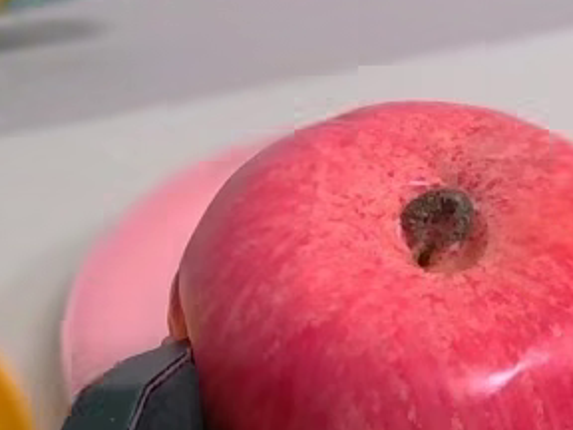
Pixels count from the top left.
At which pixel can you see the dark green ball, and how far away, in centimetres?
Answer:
Not in this picture.
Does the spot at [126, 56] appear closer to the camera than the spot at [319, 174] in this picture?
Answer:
Nope.
